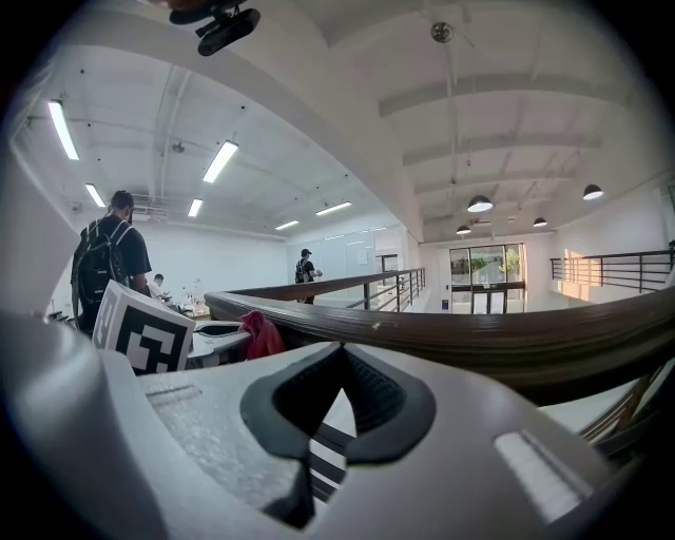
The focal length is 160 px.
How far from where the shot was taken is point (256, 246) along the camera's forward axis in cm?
588.8

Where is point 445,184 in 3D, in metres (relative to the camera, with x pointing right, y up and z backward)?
(3.021, 2.395, -3.917)

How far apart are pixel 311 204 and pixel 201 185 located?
3427 mm

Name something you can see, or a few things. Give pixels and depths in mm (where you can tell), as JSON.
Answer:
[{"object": "cloth", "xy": [262, 335], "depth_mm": 184}, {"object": "handrail", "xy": [484, 331]}, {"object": "backpack", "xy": [107, 264]}]

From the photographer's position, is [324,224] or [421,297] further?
[324,224]

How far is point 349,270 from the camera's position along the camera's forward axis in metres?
5.151

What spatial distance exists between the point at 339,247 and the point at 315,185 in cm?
213.0

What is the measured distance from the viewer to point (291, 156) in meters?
3.049

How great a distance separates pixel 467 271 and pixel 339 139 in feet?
24.080

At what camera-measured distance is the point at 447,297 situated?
6.157 metres

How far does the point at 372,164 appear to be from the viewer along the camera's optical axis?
1.768 metres

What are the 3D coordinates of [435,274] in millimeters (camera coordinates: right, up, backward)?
(4078, -419, -6475)

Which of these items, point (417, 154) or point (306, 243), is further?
point (306, 243)

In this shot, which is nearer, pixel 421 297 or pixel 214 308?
pixel 214 308

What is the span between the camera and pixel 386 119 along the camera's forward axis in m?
2.188

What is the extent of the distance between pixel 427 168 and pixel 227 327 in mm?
4765

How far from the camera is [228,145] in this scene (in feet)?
4.845

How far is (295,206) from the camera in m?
5.410
